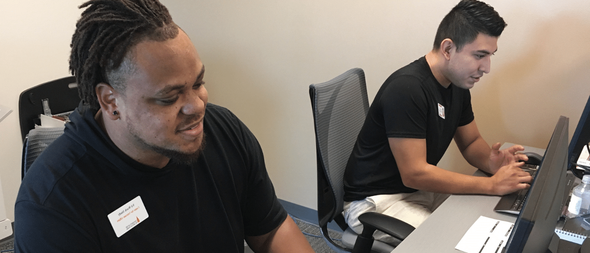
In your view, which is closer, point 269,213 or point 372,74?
point 269,213

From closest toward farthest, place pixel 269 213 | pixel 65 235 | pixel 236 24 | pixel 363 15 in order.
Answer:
pixel 65 235 < pixel 269 213 < pixel 363 15 < pixel 236 24

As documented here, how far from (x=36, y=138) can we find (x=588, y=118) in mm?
1557

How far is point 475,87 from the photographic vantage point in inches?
80.8

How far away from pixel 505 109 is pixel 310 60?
3.43 feet

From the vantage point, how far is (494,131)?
2064 mm

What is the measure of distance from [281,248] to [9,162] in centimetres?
207

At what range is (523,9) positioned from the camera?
6.08 feet

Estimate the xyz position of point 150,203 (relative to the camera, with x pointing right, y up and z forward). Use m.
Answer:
(-0.31, -0.17, 0.95)

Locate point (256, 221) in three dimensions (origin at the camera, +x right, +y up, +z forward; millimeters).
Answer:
(-104, -257, 1186)

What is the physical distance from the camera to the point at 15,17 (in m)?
2.38

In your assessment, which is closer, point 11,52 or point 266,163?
point 11,52

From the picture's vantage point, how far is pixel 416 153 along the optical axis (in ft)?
4.93

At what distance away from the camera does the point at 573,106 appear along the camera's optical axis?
1855 millimetres

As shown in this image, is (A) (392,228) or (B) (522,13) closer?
(A) (392,228)

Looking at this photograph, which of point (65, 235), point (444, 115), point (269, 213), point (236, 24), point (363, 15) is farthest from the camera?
point (236, 24)

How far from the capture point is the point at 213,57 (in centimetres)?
289

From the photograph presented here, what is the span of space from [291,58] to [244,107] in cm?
53

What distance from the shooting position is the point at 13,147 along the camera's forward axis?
250 centimetres

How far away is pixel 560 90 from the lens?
187 cm

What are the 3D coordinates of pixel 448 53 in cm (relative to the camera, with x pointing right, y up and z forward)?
(57, 27, 162)

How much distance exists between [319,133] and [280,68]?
1.12 m

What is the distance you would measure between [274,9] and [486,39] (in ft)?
4.32
